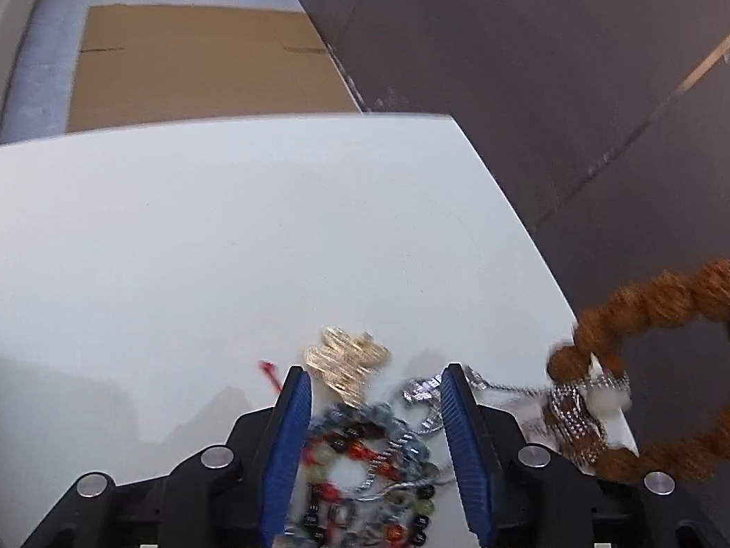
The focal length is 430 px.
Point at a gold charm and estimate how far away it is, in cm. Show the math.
Position in the image: (345, 364)
Opposite edges: (319, 341), (368, 377)
Span in pixels = √((368 - 319)² + (377 - 341)²) = 61 px
Real span ≈ 2.7 cm
Distance = focal length × real span / span in pixels = 430 × 2.7 / 61 = 19.0 cm
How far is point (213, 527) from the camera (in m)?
0.058
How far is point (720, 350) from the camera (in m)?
0.431
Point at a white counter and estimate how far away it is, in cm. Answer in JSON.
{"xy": [162, 255], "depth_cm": 17.4}
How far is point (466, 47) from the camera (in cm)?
72.8
